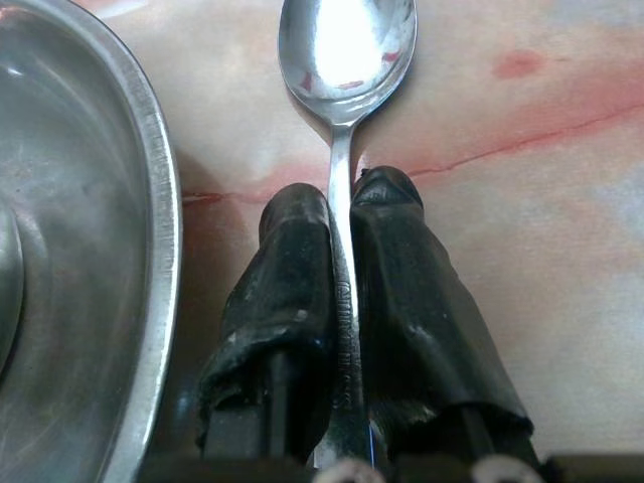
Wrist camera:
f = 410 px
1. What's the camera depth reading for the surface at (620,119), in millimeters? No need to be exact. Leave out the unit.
101
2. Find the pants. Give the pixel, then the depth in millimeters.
no pants in view
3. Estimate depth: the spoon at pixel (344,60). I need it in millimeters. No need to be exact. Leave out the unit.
115
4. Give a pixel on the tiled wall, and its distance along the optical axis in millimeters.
not in view
